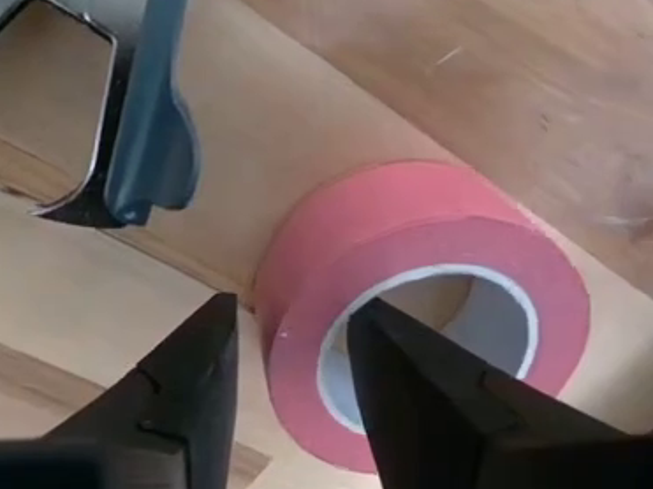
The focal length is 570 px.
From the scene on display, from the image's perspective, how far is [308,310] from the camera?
0.098 m

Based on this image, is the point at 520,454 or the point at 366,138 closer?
the point at 520,454

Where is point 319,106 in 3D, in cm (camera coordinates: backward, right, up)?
(-10.3, -0.1, 2.5)

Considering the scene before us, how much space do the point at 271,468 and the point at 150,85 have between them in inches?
4.26

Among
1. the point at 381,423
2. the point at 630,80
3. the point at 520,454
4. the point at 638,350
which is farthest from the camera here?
the point at 638,350

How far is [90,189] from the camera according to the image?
0.077 meters

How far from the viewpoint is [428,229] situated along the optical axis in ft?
0.313

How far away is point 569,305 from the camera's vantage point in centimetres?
11.3

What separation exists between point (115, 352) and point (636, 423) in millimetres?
135

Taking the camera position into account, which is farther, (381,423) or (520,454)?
(381,423)

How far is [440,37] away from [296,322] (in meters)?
0.055

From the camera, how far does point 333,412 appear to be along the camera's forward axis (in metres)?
0.109

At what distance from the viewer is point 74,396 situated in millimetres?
124

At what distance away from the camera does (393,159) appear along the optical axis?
0.111 m

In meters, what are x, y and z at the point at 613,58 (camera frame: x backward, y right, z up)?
(-0.110, 0.052, 0.034)

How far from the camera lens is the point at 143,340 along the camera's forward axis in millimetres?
121
